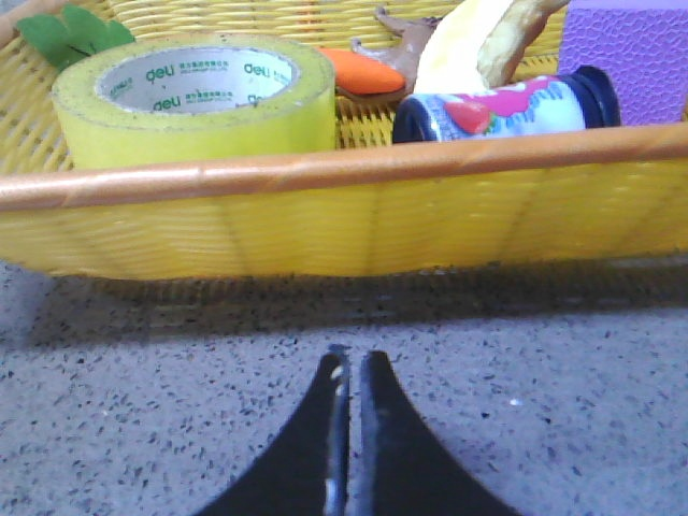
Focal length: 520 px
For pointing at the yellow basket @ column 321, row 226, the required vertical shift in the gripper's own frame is up.
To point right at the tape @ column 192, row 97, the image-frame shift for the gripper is up.
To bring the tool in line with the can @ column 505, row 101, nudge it right.
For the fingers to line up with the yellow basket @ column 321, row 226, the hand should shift 0.8 cm to the left.
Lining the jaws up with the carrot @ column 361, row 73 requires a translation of 1.0 cm to the right and 5.8 cm up.
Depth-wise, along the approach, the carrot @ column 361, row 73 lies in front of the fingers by 21.6 cm.
